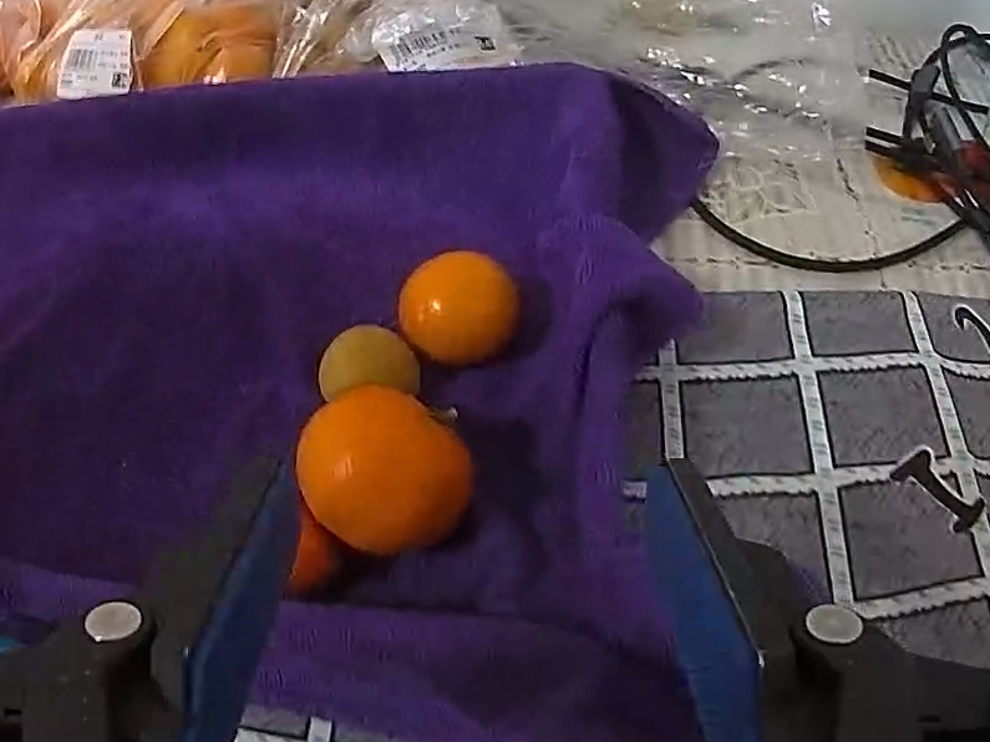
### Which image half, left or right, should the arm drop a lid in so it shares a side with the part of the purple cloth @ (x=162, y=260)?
left

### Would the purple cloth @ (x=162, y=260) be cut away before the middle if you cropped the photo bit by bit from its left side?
yes

